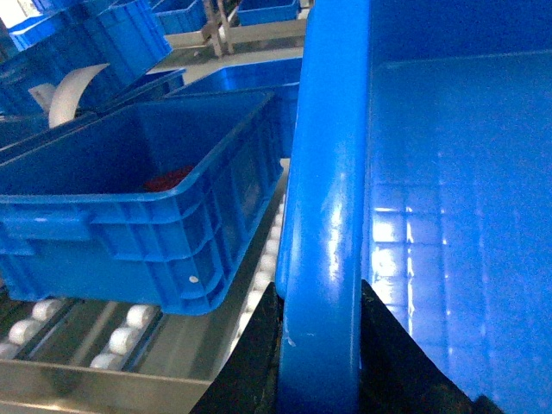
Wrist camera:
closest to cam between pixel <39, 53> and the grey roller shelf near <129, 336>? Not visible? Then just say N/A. grey roller shelf near <129, 336>
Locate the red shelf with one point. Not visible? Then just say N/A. N/A
